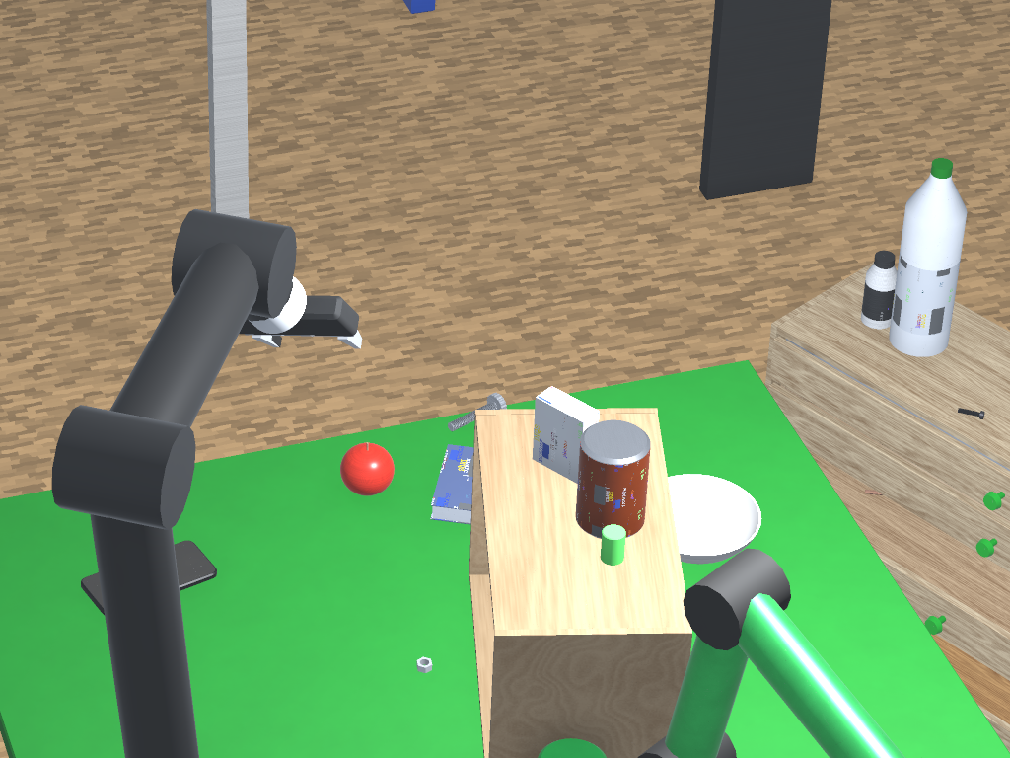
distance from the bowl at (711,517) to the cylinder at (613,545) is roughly 0.48 meters
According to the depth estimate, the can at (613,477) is 3.50 meters from the camera.
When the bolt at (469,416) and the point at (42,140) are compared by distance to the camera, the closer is the bolt at (469,416).
